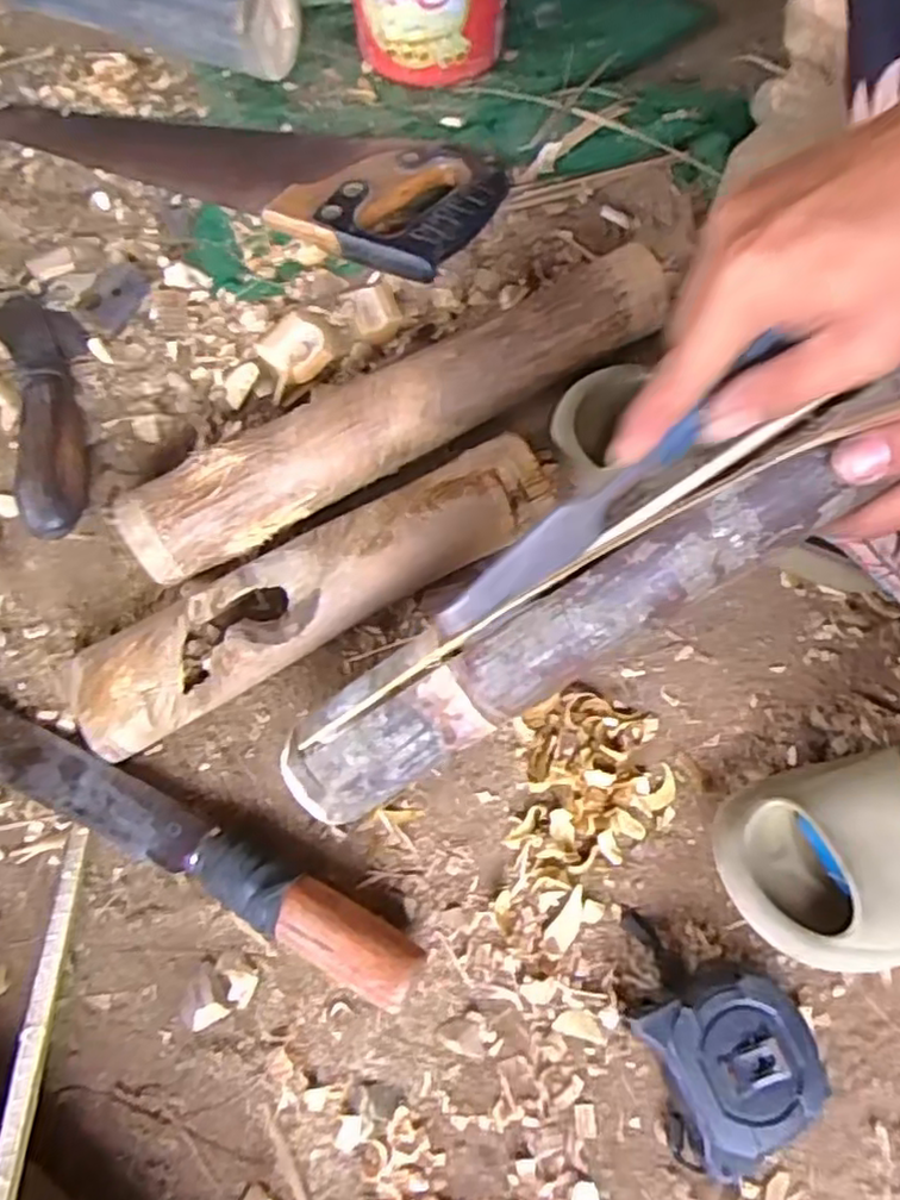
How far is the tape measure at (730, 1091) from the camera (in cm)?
40.5
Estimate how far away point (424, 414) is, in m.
0.498
